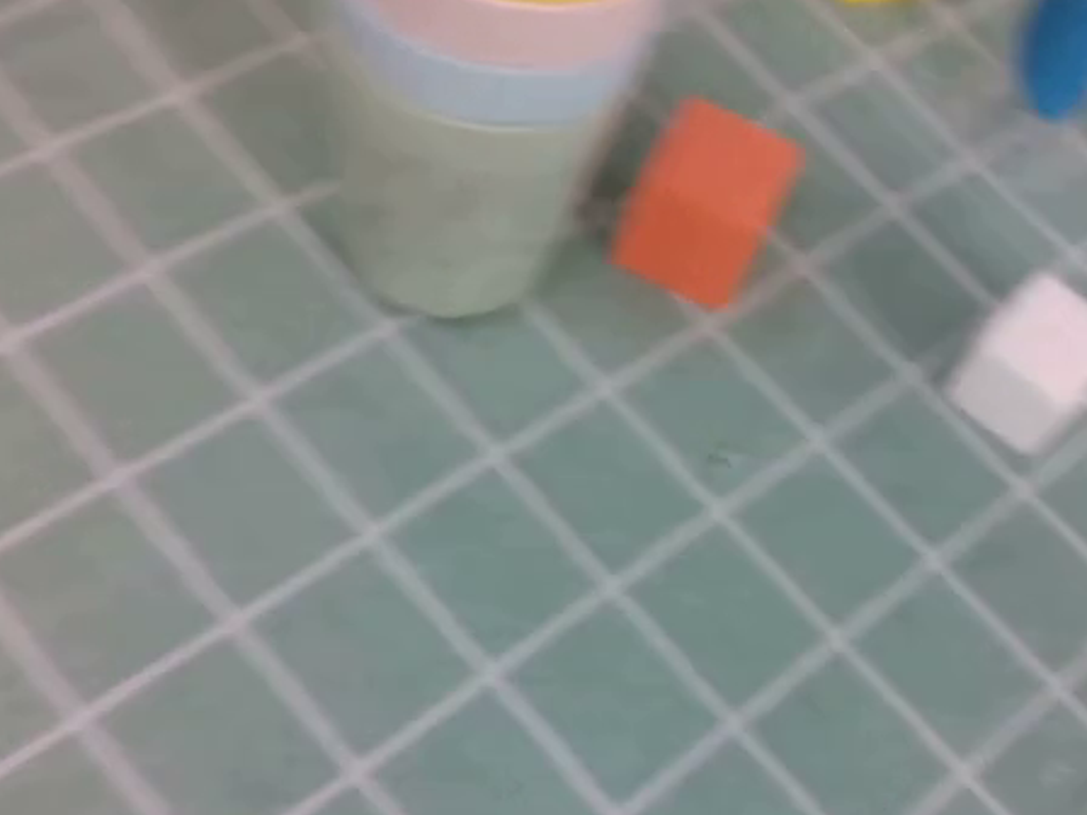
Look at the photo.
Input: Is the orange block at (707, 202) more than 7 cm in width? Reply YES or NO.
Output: NO
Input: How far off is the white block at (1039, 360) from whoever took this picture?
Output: 40.8 cm
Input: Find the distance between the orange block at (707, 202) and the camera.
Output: 40.7 cm
